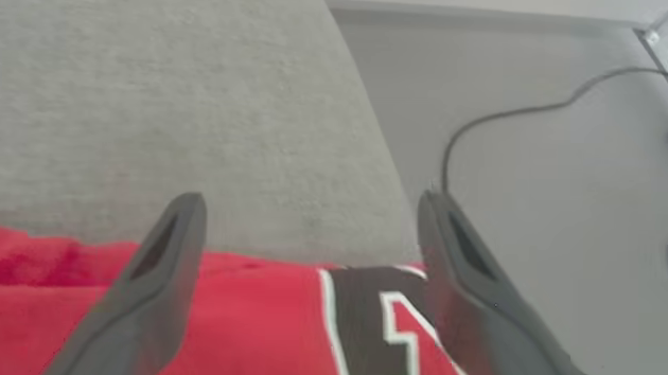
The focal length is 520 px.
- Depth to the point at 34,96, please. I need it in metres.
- Roughly 0.207 m.
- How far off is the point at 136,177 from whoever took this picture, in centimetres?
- Approximately 20.8 cm.
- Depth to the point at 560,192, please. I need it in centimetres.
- 79.4 cm, roughly.
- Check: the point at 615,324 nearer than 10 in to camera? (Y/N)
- N
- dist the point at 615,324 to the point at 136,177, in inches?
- Best guess: 27.9 in.
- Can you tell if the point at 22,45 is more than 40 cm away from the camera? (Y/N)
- N
